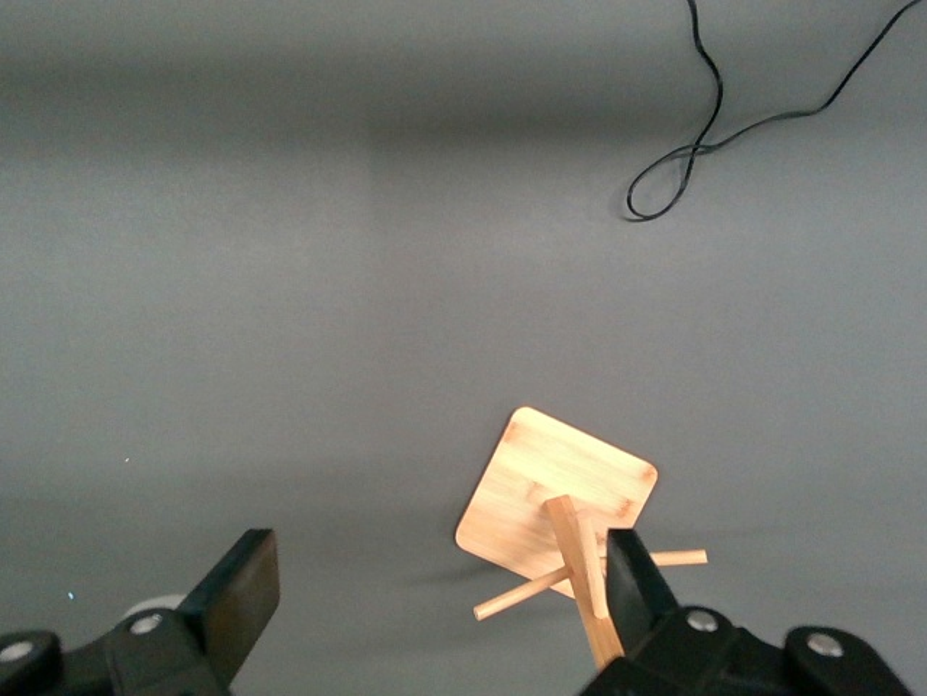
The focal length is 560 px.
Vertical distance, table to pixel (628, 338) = 0.000 m.
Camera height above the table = 0.564 m.
